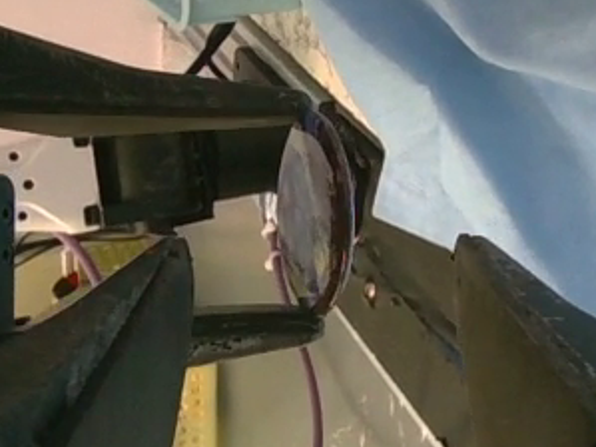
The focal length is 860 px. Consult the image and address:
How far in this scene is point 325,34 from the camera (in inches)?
11.79

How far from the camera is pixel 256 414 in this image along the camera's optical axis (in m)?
0.789

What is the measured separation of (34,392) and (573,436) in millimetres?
48

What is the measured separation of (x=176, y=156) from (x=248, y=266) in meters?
0.211

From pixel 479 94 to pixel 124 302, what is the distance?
204 millimetres

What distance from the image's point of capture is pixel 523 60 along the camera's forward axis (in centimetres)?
26.6

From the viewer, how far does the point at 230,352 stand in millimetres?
178

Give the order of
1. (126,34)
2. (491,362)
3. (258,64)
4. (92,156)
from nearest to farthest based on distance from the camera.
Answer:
(491,362) < (92,156) < (258,64) < (126,34)

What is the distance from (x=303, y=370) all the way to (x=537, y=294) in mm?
564

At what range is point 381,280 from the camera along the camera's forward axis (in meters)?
0.517

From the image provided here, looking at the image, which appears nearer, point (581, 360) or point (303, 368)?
point (581, 360)

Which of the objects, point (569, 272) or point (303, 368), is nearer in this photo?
point (569, 272)

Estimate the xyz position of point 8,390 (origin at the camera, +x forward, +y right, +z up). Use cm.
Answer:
(8.1, -2.6, -1.5)

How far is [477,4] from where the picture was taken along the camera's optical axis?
26.7 cm

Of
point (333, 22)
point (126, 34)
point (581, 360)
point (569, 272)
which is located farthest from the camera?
point (126, 34)

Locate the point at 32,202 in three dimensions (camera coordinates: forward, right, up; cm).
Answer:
(49.6, -15.0, 1.3)

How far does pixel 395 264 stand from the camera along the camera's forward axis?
500 millimetres

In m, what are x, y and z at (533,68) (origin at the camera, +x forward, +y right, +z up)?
(0.266, 0.074, 0.049)

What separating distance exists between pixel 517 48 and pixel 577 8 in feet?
0.072

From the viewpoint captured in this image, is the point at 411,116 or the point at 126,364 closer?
the point at 126,364

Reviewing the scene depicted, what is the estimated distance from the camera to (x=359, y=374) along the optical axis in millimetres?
572

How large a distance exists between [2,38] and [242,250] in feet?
1.870

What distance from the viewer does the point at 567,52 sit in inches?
10.21
